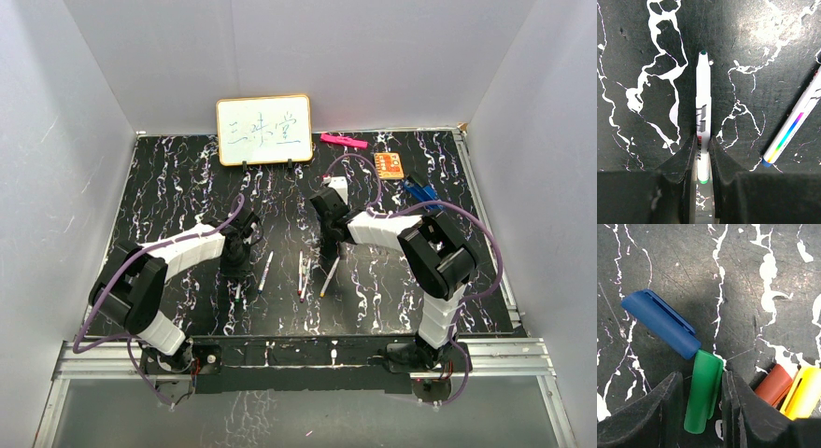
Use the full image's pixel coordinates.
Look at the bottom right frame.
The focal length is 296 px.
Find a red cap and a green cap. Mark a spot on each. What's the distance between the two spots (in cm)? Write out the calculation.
Red cap: pixel (774, 383), depth ≈ 14.4 cm
Green cap: pixel (702, 390), depth ≈ 14.5 cm
Offset across the image ≈ 3.5 cm
Depth offset = 14.5 − 14.4 = 0.1 cm
Distance = √(offset across the image² + depth offset²) = √(3.5² + 0.1²) = 3.5 cm
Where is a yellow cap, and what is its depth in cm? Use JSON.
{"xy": [806, 391], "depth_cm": 14.5}
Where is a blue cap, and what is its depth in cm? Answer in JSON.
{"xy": [660, 322], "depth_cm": 13.9}
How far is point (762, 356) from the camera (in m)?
0.15
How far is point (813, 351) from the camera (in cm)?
15.2
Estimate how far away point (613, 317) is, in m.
0.15
